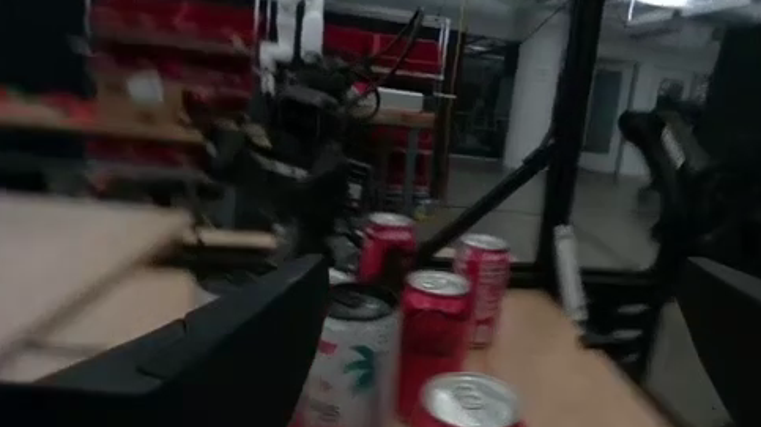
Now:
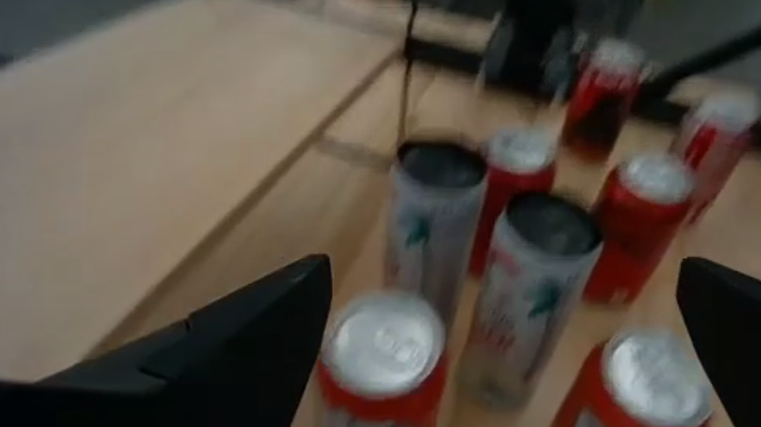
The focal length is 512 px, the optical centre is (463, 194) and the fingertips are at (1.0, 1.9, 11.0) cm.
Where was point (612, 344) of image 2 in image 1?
[427, 388]
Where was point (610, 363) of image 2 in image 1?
[431, 402]
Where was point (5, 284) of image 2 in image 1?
out of view
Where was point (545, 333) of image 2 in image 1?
[373, 421]
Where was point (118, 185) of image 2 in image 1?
out of view
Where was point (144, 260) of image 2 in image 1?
out of view
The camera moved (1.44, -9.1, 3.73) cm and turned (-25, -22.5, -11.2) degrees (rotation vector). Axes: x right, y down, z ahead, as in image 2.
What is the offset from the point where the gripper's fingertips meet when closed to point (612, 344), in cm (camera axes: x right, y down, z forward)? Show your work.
Same point in image 1: (427, 388)
Lens distortion: small
Corrected for the turn = (427, 388) rotated by (25, 22.5, 11.2) degrees = (617, 167)
Disparity in y = 167 − 344 = -177 px
Pixels from centre = 167 − 194 = -27 px
Depth = (focal length × move down − pixels from centre × move ahead) / disparity = (512 × (-9.1) − (-27) × 3.73) / (-177) = (-4659.2 − (-100.71)) / (-177) = -4558.49 / (-177) = 25.8 cm
Right of the camera = (x − centre x) × depth / focal length = (612 − 463) × 25.8 / 512 = 7.5 cm
Down from the camera = (y − centre y) × depth / focal length = (344 − 194) × 25.8 / 512 = 7.6 cm
Offset = (right, down, depth) − fingertips = (7.5, 7.6, 25.8) − (1.0, 1.9, 11.0) = (6.5, 5.7, 14.8) cm
Is that point where the fingertips would close? no
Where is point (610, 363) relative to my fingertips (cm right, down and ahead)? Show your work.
Same point in image 1: (431, 402)
Lens distortion: small
Corrected for the turn = (431, 402) rotated by (25, 22.5, 11.2) degrees = (617, 181)
Disparity in y = 181 − 363 = -182 px
Pixels from centre = 181 − 194 = -13 px
Depth = (focal length × move down − pixels from centre × move ahead) / disparity = (512 × (-9.1) − (-13) × 3.73) / (-182) = (-4659.2 − (-48.49)) / (-182) = -4610.71 / (-182) = 25.3 cm
Right of the camera = (x − centre x) × depth / focal length = (610 − 463) × 25.3 / 512 = 7.3 cm
Down from the camera = (y − centre y) × depth / focal length = (363 − 194) × 25.3 / 512 = 8.4 cm
Offset = (right, down, depth) − fingertips = (7.3, 8.4, 25.3) − (1.0, 1.9, 11.0) = (6.3, 6.5, 14.3) cm
Is that point where the fingertips would close? no
